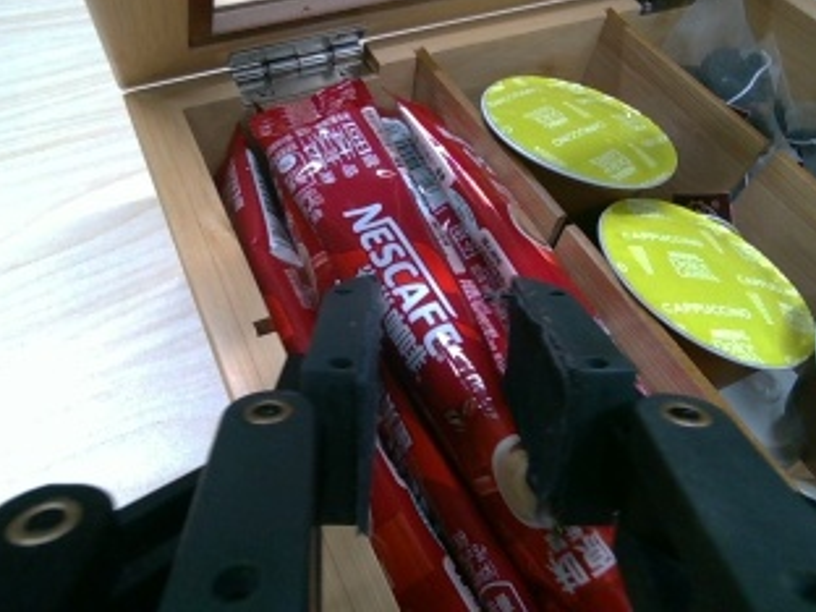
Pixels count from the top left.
**If the top red sachet at (419,286) drifted to the right in the image, would it gain clearance from the hinge?**
Yes.

**Suppose a robot labels objects in order along a horizontal pass, and the top red sachet at (419,286) gets a later label than the hinge. Did it start at the left or right?**
Left.

